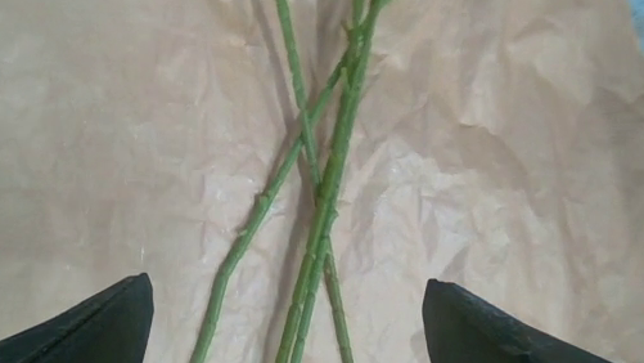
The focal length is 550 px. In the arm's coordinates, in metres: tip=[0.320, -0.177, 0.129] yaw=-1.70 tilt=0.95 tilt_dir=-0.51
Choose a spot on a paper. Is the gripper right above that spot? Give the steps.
Paper: at (17, 90)
Where the gripper would land: (174, 262)
Error right in the picture ≈ -0.064 m
Error up in the picture ≈ 0.069 m
Picture right, in the arm's axes = (cos(yaw), sin(yaw)) = (cos(-1.70), sin(-1.70)) = (-0.129, -0.992)
Picture up, in the arm's axes = (-sin(yaw), cos(yaw)) = (0.992, -0.129)
Move = error right × picture right + error up × picture up = -0.064 × (-0.129, -0.992) + 0.069 × (0.992, -0.129) = (0.077, 0.055) m
Goal = tip + move = (0.320, -0.177) + (0.077, 0.055) = (0.397, -0.122) m
Length of the move = √(0.077² + 0.055²) = 0.095 m
Lined up (within 0.02 m)? 0.095 ≥ 0.02, so no
